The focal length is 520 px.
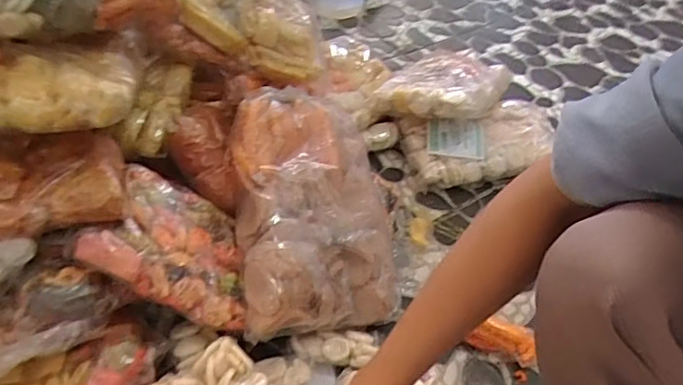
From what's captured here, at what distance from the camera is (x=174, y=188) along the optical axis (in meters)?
0.59

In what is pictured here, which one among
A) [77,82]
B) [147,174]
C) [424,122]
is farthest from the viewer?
[424,122]

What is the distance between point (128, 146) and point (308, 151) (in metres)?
0.23

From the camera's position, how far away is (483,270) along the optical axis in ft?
1.19

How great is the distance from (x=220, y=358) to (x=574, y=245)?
1.169 feet

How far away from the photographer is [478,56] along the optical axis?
1051 millimetres

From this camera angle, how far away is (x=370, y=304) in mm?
605

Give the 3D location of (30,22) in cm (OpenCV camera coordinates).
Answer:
(-30.7, -16.7, 51.2)

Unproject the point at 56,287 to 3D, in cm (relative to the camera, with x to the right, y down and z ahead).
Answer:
(-27.3, 9.1, 49.8)

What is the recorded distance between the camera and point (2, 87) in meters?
0.48

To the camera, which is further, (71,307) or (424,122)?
(424,122)

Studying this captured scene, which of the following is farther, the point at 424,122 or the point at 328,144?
the point at 424,122

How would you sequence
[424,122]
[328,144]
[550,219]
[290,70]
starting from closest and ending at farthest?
[550,219] < [328,144] < [290,70] < [424,122]

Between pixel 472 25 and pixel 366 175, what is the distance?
24.78 inches

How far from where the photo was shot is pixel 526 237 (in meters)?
0.35

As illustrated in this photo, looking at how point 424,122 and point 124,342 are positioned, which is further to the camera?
point 424,122

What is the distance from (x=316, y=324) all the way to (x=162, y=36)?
41.5 cm

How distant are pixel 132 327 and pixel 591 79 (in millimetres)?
916

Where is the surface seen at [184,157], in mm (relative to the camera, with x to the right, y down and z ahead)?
(-194, -43, 643)

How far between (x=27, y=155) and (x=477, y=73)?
65.4 centimetres

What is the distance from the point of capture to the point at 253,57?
716 millimetres

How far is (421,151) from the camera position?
2.671 feet

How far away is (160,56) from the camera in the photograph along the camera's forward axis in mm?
692
